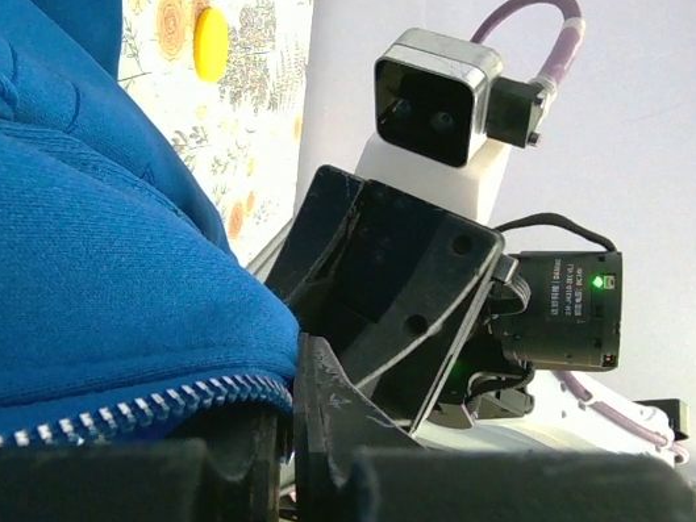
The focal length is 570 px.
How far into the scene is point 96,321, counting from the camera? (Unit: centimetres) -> About 9.1 centimetres.
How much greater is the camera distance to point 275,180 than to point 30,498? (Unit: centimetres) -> About 61.8 centimetres.
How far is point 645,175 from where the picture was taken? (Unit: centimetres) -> About 70.7 centimetres.
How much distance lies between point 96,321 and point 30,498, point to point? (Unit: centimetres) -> About 6.7 centimetres.
